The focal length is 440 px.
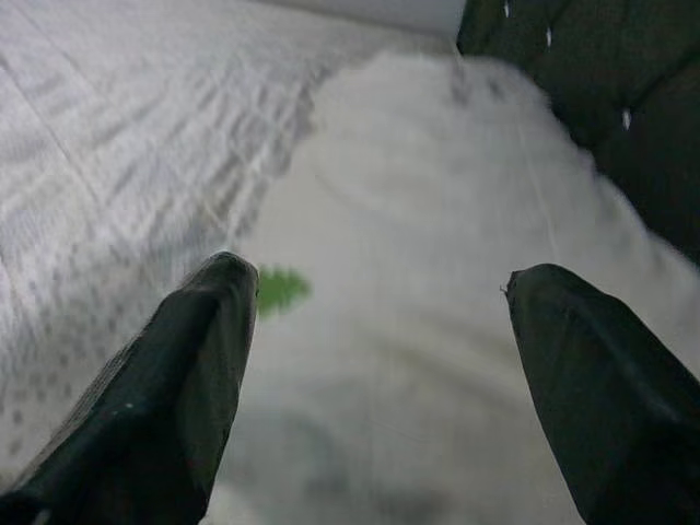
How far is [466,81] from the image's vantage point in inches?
18.00

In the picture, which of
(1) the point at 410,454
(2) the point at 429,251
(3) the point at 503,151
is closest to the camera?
(1) the point at 410,454

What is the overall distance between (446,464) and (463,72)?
0.410 meters

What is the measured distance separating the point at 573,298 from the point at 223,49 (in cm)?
100.6

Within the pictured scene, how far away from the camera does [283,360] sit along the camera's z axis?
246mm

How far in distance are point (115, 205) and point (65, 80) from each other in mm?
363

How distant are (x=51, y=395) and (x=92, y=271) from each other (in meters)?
0.128

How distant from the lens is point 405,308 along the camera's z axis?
24.3 cm

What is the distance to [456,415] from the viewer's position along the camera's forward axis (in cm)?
21.9

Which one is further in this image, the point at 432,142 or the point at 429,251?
the point at 432,142

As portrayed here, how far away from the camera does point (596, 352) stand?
70mm

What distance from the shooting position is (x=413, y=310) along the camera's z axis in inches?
9.52

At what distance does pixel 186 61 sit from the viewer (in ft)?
2.786

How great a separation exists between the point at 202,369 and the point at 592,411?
61mm

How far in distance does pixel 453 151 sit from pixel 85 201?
39.4 cm

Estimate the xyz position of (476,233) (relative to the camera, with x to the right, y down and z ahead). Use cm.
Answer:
(7.7, -1.4, 27.3)

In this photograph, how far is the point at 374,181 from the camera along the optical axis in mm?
324

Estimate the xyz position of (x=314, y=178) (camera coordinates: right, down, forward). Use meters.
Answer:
(-0.028, -0.062, 0.354)

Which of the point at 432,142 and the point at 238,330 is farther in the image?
the point at 432,142

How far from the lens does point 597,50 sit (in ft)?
1.669

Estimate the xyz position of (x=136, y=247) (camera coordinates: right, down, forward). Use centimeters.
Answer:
(-21.4, -0.9, 44.5)

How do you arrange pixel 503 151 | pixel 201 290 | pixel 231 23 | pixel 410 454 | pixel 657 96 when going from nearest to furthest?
pixel 201 290 → pixel 410 454 → pixel 503 151 → pixel 657 96 → pixel 231 23

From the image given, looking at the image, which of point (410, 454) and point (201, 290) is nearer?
point (201, 290)
